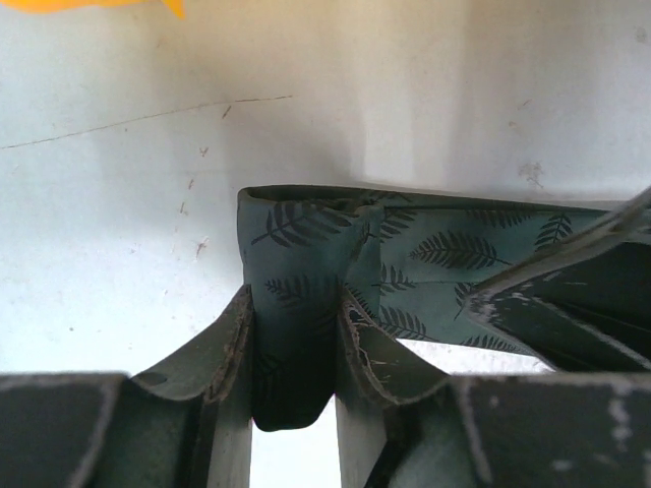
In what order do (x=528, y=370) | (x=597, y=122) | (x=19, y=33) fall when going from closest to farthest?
(x=19, y=33) → (x=597, y=122) → (x=528, y=370)

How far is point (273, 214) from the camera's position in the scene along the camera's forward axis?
4.37 inches

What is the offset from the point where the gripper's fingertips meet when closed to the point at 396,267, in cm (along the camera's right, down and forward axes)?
(4.0, -0.7, 4.7)

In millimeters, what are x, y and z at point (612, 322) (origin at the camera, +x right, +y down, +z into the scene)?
(86, 24, 134)

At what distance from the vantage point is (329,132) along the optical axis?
18.9 cm

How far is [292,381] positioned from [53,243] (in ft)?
0.452

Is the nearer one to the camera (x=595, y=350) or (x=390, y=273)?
(x=595, y=350)

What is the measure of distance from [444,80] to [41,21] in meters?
0.167

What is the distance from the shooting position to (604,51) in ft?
0.627

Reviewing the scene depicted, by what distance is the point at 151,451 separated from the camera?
0.047 meters

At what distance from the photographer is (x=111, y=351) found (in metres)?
0.204

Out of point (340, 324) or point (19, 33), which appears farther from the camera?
point (19, 33)

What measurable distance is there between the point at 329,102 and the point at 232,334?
0.122 m

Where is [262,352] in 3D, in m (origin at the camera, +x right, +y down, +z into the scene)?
(-0.017, 0.029, 0.118)

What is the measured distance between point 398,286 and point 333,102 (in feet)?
0.281

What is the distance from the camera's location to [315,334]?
0.390 ft

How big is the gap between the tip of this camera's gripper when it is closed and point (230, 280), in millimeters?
62

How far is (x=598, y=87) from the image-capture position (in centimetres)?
19.4

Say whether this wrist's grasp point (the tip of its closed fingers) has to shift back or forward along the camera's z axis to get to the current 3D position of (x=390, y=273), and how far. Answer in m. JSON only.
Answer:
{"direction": "forward", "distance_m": 0.048}

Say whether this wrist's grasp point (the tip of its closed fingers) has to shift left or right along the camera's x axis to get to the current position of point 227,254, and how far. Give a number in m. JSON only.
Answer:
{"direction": "left", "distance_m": 0.036}

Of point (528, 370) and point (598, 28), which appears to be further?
point (528, 370)

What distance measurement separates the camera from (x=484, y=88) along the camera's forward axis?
0.191 metres

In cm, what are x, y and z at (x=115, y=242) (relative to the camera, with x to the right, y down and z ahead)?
(-9.5, -0.1, 19.2)

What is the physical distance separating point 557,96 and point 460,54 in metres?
0.048

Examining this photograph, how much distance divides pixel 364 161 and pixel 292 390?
0.356 ft

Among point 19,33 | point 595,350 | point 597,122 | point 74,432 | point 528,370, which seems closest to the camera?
point 74,432

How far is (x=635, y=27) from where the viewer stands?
0.623 feet
